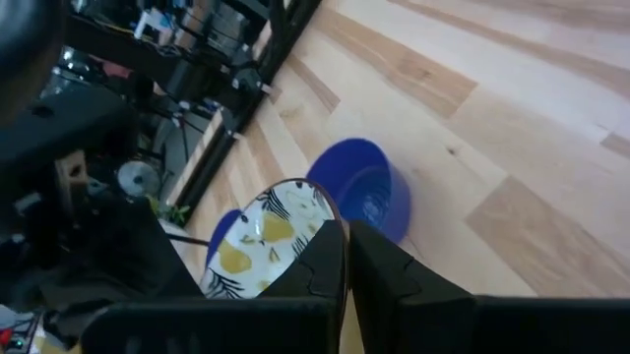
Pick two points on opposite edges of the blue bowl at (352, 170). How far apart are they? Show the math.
Physical span ≈ 10.5 cm
Opposite edges: (330, 148), (406, 230)
Apparent span = √((406 − 330)² + (230 − 148)²) = 112 px
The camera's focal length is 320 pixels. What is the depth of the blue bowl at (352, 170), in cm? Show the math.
Distance = focal length × physical span / apparent span = 320 × 10.5 / 112 = 30.0 cm
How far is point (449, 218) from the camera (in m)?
0.246
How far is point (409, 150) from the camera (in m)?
0.296
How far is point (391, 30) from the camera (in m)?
0.369
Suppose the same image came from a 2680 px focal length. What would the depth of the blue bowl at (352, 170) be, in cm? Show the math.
Distance = focal length × physical span / apparent span = 2680 × 10.5 / 112 = 251.2 cm
